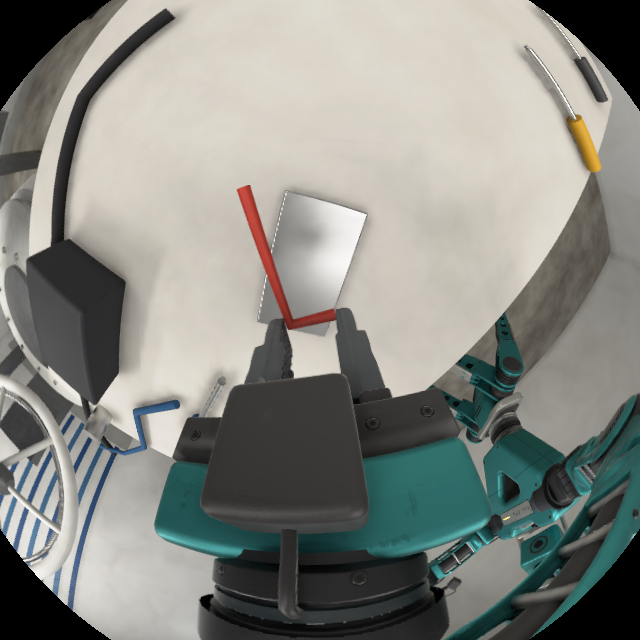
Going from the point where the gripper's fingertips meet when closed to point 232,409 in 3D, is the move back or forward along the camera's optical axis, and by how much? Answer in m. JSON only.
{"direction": "back", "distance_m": 0.109}

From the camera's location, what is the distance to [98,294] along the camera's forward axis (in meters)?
0.215

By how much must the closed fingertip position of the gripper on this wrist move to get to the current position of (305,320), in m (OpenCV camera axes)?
(-0.004, -0.007, -0.012)

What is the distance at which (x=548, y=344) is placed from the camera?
147.1 cm

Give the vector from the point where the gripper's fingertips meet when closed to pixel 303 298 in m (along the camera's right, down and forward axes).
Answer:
(-0.016, -0.035, 0.139)

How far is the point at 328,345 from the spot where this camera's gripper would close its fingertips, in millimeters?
192

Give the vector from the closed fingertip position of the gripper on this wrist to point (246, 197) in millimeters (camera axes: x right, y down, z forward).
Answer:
(-34, -72, -53)

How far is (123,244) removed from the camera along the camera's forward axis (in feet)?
0.800

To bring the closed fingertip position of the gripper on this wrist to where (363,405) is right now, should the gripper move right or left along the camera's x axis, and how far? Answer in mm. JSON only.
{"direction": "right", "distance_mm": 19}

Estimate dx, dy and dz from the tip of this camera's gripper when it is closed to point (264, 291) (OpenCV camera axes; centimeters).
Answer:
(-6.7, -4.4, 13.2)

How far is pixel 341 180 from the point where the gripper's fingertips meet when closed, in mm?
185

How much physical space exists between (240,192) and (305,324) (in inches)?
3.47

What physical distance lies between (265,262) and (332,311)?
5.1cm

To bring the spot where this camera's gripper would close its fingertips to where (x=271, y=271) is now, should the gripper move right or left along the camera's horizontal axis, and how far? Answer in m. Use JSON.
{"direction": "left", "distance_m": 0.023}

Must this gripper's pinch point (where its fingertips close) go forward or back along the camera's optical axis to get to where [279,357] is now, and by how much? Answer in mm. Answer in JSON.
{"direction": "back", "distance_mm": 41}

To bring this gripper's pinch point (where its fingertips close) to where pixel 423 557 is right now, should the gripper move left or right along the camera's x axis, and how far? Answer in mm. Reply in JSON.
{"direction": "right", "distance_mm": 32}

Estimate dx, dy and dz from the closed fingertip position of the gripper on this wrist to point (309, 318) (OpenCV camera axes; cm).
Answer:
(-0.2, -0.8, -1.2)

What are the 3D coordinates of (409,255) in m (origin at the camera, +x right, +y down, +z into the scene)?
(0.117, -0.085, 0.279)

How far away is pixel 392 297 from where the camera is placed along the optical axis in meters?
0.310
